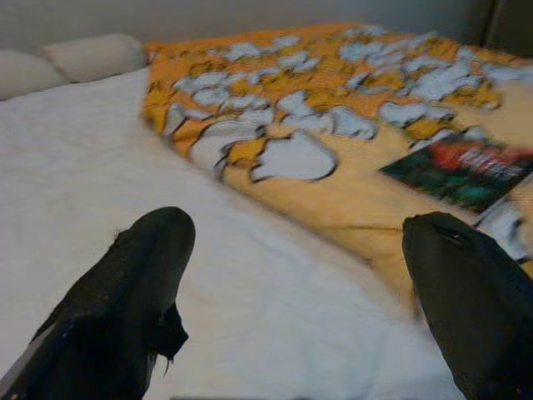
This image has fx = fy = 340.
**The pillow at (98, 57) doesn't move. Which direction in the frame, up or down, does the book have to travel to reach it?**
up

**I need the pillow at (98, 57) at the book. Do I move it left or right in the picture?**
right

**Is the book at a larger or smaller distance from the camera than the pillow at (98, 57)? Say farther or closer.**
closer

